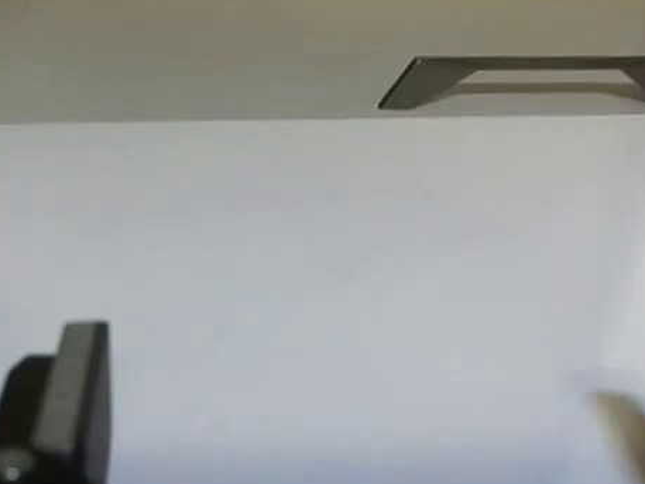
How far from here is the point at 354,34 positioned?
2.212ft

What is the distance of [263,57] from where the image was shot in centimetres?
61.7

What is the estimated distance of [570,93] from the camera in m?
0.58

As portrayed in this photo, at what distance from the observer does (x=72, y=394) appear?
0.432 feet

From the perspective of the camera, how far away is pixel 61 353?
14.5 centimetres

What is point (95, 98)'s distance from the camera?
53.7cm

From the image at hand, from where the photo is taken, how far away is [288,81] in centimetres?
57.9

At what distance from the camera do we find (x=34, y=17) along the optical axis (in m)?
0.66
